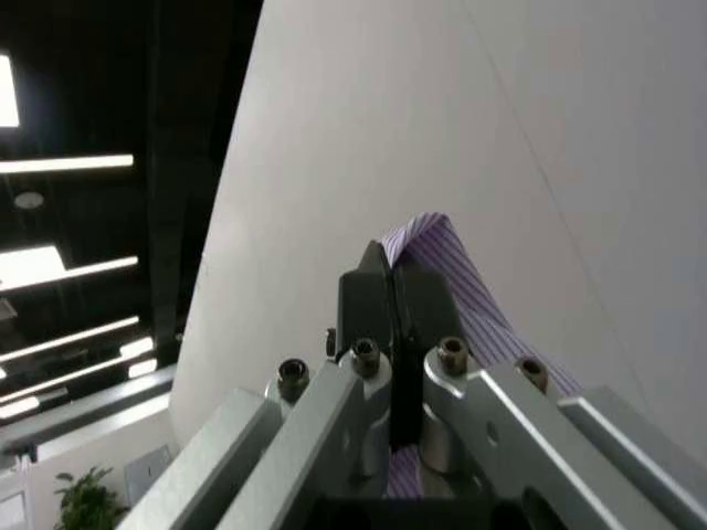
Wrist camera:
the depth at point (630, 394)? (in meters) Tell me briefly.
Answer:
I'd say 0.418 meters.
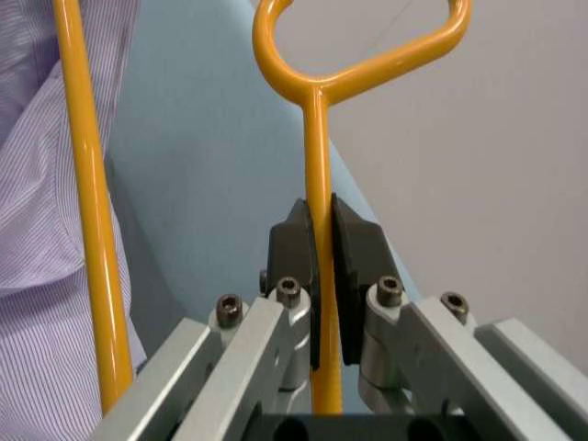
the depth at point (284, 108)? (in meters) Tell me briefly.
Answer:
I'd say 0.544 meters.
